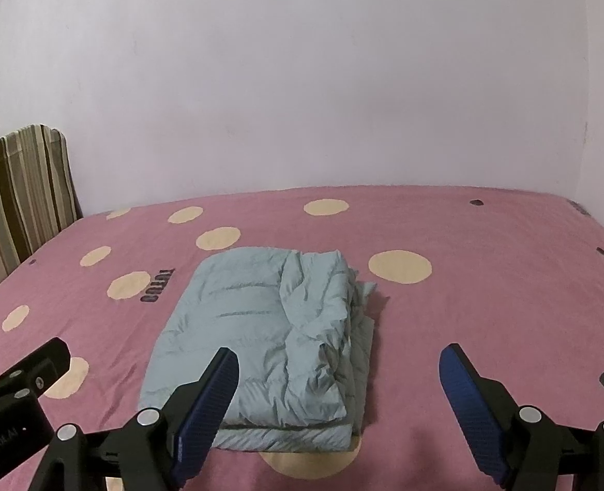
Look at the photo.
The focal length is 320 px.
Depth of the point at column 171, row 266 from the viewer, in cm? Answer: Estimated at 61 centimetres.
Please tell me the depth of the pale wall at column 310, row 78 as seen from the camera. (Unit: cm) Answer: The camera is 79 centimetres from the pale wall at column 310, row 78.
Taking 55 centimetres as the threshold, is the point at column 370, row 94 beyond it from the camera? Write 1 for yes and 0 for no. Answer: 1
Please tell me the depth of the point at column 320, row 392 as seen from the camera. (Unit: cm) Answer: About 24 centimetres from the camera.
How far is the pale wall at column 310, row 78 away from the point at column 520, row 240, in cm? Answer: Around 67 centimetres, point to point.
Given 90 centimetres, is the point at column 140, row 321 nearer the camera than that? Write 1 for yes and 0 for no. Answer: 1
